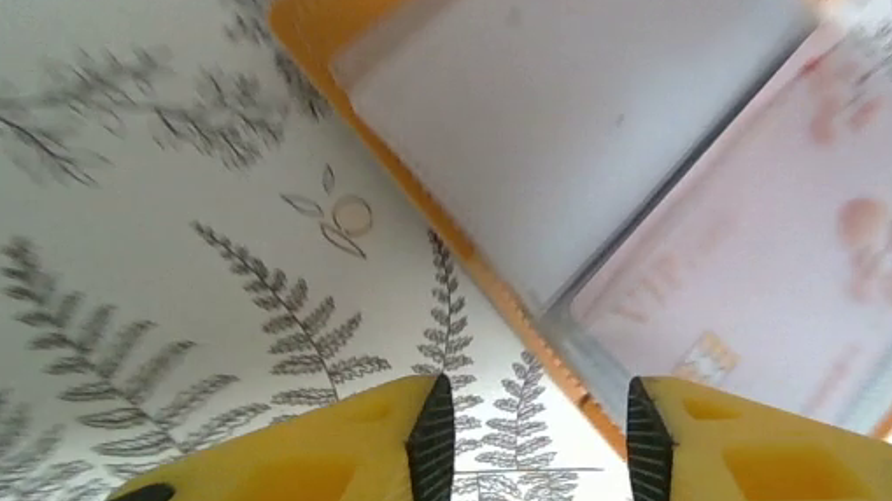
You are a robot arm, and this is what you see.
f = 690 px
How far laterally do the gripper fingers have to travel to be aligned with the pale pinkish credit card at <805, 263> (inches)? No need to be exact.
right: 2 inches
